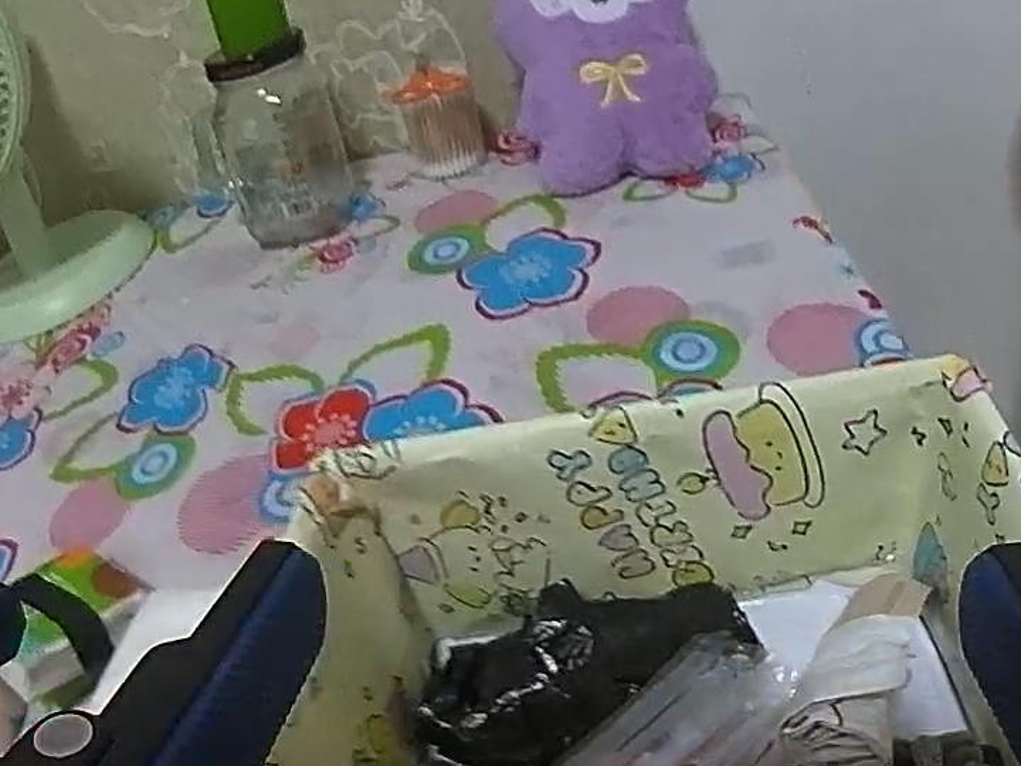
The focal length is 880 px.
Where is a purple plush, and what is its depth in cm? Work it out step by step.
Pixel: (613, 54)
Edges: (519, 70), (694, 28)
Apparent span = √((694 - 519)² + (70 - 28)²) = 180 px
Actual span ≈ 12.3 cm
Depth = focal length × actual span / apparent span = 880 × 12.3 / 180 = 60.1 cm
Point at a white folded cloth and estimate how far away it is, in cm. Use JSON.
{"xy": [861, 664], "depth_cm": 20.3}
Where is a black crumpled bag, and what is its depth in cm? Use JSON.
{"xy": [577, 664], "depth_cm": 23.4}
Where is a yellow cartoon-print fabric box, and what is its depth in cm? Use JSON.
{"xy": [719, 465], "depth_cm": 24.7}
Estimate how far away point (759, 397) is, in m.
0.24
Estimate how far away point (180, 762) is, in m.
0.07
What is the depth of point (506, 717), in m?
0.23
